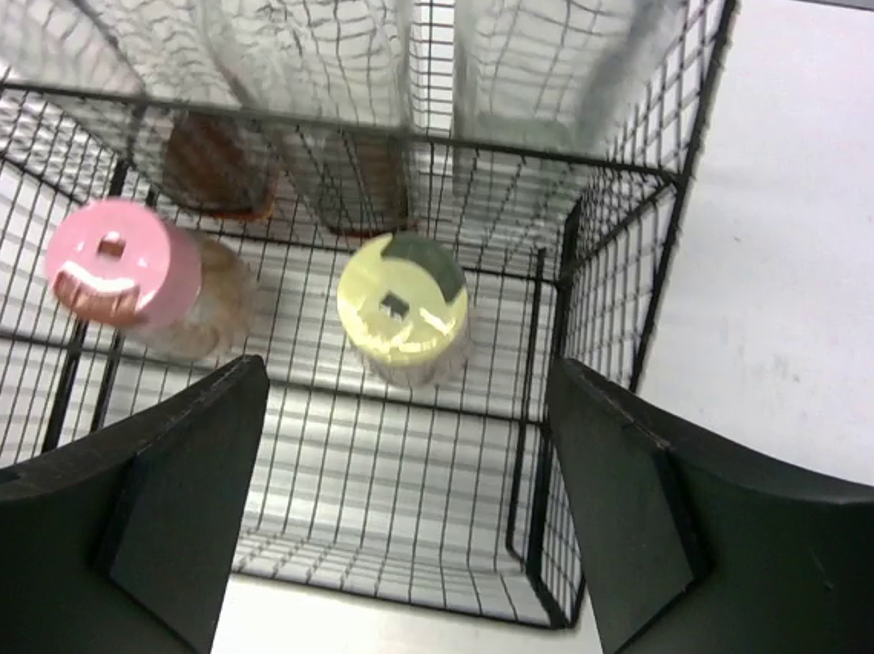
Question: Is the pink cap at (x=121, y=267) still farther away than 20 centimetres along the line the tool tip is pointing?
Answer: Nope

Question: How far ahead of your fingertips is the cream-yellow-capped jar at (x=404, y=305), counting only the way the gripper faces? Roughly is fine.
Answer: Around 5 centimetres forward.

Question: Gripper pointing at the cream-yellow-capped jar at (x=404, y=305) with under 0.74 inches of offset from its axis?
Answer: Nope

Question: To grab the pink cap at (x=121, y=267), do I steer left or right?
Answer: The answer is left.

